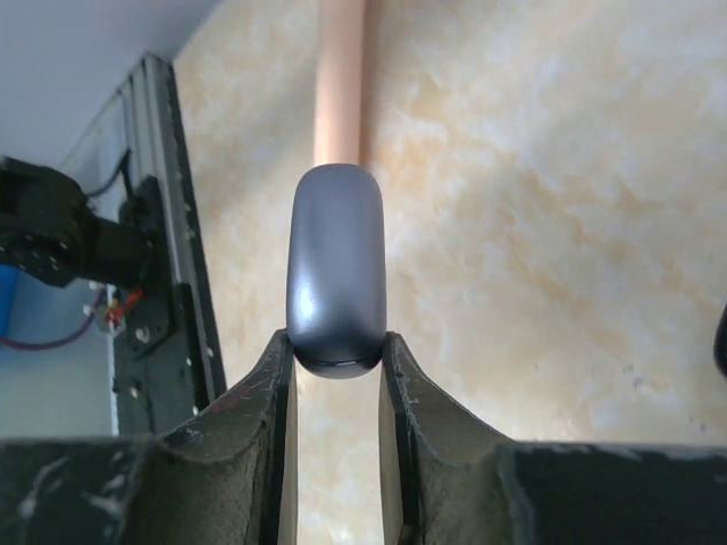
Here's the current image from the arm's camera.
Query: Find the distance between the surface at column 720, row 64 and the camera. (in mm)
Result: Maybe 226 mm.
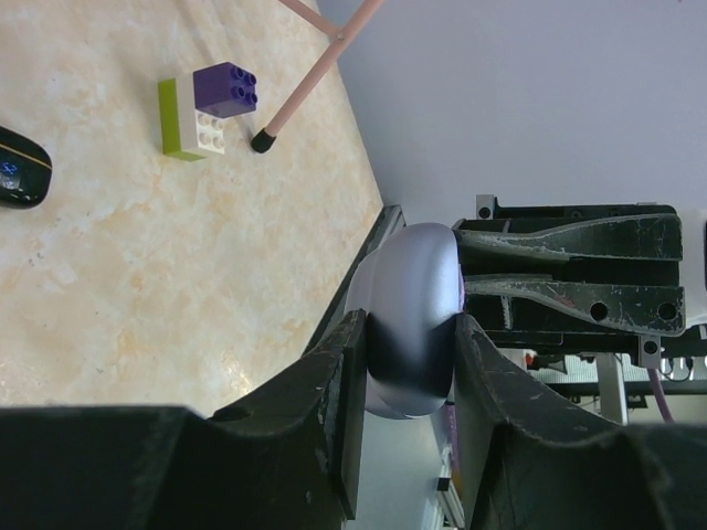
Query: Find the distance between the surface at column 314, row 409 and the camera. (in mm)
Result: Maybe 77 mm.
